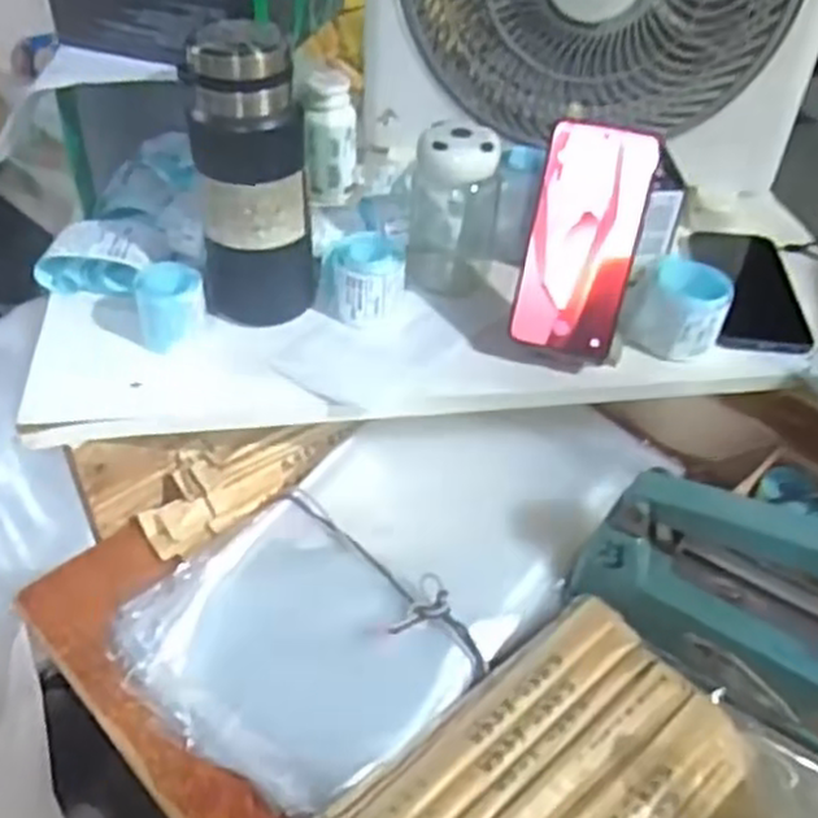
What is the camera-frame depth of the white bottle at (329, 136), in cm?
78.2
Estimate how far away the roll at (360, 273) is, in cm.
68.1
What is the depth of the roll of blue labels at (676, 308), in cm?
67.1
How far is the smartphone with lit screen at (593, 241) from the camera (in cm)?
61.5
